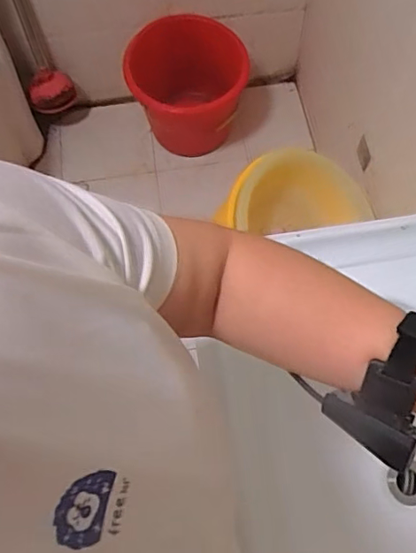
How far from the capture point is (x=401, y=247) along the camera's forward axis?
2.422ft

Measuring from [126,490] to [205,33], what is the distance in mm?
1482

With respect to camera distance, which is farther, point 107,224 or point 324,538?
point 324,538

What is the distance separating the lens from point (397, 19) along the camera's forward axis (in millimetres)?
1550

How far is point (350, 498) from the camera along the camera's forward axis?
776 mm

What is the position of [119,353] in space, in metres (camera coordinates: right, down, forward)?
(-0.046, 0.040, 0.281)

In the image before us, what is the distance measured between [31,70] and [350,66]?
101.8 centimetres

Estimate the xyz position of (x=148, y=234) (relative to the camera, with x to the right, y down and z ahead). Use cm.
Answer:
(-3.7, -2.6, 32.6)

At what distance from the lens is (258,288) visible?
0.360 metres

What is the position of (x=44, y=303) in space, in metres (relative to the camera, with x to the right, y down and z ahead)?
(-0.074, 0.012, 0.246)

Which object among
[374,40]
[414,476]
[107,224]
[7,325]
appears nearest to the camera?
[7,325]

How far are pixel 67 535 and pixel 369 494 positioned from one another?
25.16 inches

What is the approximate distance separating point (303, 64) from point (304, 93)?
0.117 m

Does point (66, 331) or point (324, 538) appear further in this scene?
point (324, 538)

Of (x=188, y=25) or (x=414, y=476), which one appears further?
(x=188, y=25)

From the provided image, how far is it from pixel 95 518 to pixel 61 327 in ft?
0.291

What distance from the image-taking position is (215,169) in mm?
1730

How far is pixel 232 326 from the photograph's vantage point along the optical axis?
386 mm

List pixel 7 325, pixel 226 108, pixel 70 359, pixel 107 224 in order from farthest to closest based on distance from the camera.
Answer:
pixel 226 108 → pixel 107 224 → pixel 70 359 → pixel 7 325

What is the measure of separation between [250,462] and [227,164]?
108.9 cm

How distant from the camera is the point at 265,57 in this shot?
179.5 cm

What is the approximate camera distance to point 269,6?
5.033 ft

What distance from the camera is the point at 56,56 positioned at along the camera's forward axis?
5.008 ft
